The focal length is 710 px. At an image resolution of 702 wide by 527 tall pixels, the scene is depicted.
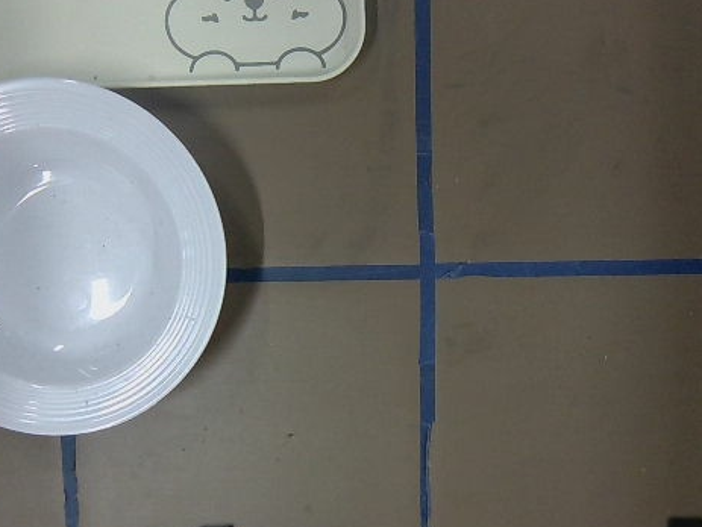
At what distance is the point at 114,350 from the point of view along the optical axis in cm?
47.0

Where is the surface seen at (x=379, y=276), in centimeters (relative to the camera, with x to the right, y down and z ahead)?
(1.9, 0.9, 46.9)

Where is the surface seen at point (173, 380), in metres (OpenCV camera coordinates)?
(-0.112, 0.075, 0.453)

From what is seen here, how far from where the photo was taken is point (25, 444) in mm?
495

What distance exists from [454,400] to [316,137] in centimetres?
19.8

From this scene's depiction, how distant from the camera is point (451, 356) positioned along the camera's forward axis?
0.468 meters

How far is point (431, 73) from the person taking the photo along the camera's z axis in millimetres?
458

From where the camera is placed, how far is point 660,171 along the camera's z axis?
450 mm

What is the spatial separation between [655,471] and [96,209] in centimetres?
41.2

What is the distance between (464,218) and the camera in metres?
0.462

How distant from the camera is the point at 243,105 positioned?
0.468m

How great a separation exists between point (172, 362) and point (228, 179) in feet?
0.408

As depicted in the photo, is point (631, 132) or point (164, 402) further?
point (164, 402)

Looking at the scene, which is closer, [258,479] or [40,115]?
[40,115]

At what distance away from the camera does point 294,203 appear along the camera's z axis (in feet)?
1.543

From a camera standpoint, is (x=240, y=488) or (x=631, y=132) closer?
(x=631, y=132)

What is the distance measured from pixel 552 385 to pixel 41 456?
0.352 m

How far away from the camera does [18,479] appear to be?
1.629ft

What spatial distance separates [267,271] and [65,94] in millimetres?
163

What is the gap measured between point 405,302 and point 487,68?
0.161 m

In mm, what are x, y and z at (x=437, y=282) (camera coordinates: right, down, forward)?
(57, 13, 466)
